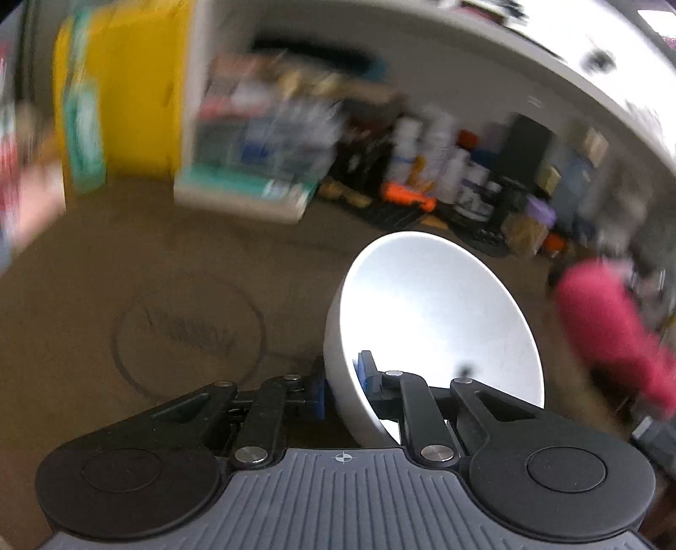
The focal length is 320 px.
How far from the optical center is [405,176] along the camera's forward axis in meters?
0.403

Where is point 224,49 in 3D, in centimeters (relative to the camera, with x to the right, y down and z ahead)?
(-14.4, -28.1, 27.5)

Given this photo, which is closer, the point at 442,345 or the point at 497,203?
the point at 442,345

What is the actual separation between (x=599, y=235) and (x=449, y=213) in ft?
0.958

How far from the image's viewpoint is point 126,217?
25.4cm

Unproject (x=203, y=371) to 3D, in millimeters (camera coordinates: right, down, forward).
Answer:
(-84, 50, 169)

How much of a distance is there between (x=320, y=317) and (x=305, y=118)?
0.203 m

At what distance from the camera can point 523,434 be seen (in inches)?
2.35

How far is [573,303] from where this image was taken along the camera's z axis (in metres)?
0.193

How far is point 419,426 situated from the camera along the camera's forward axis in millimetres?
70

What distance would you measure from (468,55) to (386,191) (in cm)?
25.6

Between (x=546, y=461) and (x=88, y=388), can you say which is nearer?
(x=546, y=461)

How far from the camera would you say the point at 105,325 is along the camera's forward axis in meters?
0.168

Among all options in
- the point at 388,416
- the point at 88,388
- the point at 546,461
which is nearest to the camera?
the point at 546,461

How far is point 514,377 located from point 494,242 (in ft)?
0.824

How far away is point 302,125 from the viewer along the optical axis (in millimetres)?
286

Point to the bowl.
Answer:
[440,313]

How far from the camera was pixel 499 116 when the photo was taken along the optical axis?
1.284ft
